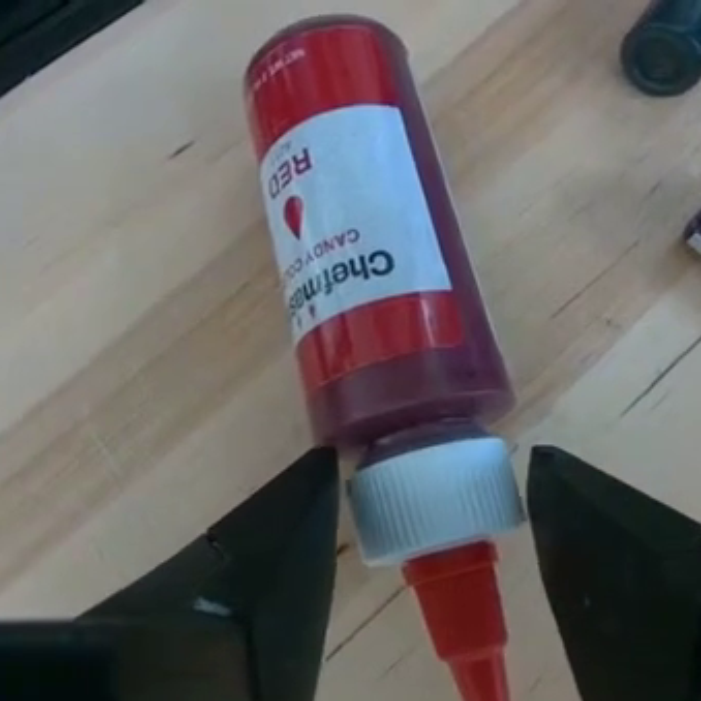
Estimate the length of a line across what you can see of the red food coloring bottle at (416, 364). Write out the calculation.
Physical size ≈ 3.2 cm
Opposite edges: (306, 400), (495, 340)
Apparent size = √((495 − 306)² + (400 − 340)²) = 198 px
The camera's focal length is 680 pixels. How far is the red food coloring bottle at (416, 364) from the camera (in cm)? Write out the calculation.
Depth = focal length × physical size / apparent size = 680 × 3.2 / 198 = 11.0 cm
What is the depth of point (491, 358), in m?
0.109
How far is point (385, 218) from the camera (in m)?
0.110
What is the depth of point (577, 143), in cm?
15.4
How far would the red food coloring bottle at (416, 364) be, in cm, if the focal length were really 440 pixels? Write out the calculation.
Depth = focal length × physical size / apparent size = 440 × 3.2 / 198 = 7.1 cm
